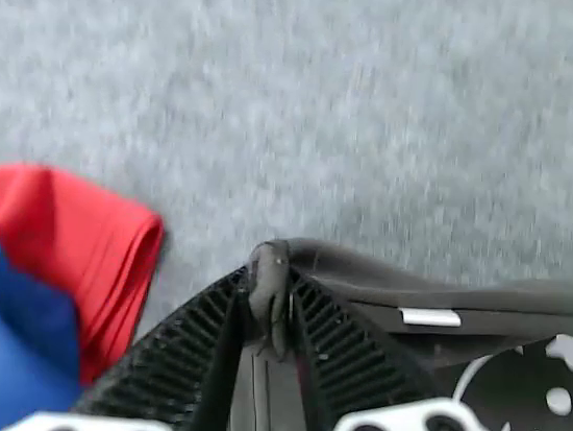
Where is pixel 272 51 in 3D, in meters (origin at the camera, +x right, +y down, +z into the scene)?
(-0.007, -0.085, 0.243)

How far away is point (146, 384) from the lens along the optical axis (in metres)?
0.087

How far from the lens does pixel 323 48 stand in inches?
9.58

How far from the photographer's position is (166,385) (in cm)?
8.7

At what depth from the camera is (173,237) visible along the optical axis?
0.225m

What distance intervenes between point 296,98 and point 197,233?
0.274ft

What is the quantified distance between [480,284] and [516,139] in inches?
2.94

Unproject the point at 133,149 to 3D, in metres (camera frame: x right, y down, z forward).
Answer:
(-0.075, -0.032, 0.234)

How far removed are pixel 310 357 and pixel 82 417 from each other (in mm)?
41

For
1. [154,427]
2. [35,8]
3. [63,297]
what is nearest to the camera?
[154,427]

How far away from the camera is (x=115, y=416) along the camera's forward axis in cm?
8.0

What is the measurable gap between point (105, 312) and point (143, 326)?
1.8cm

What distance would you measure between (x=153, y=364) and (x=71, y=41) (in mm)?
214

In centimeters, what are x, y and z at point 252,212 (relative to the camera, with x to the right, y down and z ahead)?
(-1.6, -0.2, 22.7)

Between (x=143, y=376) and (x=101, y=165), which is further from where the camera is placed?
(x=101, y=165)

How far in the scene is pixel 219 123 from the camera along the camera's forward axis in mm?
236

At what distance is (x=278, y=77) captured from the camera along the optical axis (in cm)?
24.0

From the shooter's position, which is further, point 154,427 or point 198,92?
point 198,92

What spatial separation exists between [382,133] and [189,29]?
0.377 ft

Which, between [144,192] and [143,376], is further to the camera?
[144,192]

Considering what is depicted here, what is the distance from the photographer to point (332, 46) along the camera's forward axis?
0.799 feet

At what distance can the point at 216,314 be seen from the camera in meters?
0.108

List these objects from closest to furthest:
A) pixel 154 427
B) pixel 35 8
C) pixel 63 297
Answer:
pixel 154 427, pixel 63 297, pixel 35 8
